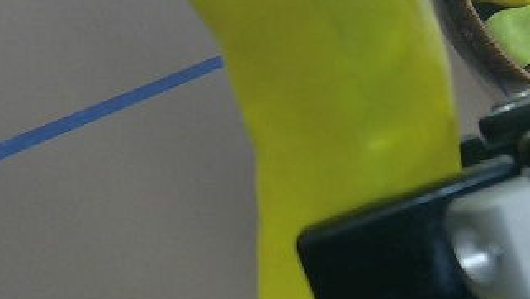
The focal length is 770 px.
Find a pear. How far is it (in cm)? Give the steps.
Pixel: (519, 28)
Opposite edges: (520, 7), (520, 65)
Span in the image = 65 − 7 = 58 px
True span ≈ 6.8 cm
Distance from the camera = focal length × true span ÷ span in the image = 770 × 6.8 ÷ 58 = 90.3 cm
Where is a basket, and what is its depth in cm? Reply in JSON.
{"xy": [468, 15], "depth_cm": 91.5}
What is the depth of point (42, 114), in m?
0.498
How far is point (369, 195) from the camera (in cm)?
13.9
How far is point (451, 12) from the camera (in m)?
0.939
